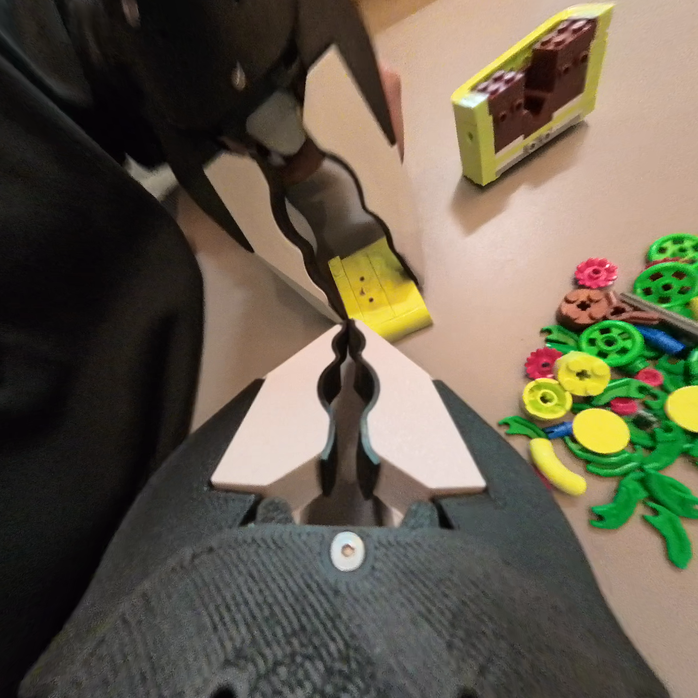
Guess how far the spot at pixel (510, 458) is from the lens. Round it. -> 3 inches
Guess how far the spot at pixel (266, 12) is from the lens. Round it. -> 4 inches
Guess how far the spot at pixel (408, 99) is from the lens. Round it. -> 9 inches
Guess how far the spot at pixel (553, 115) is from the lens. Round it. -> 6 inches
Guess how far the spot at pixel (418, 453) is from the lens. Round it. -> 3 inches
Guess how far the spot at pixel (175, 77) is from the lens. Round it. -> 5 inches
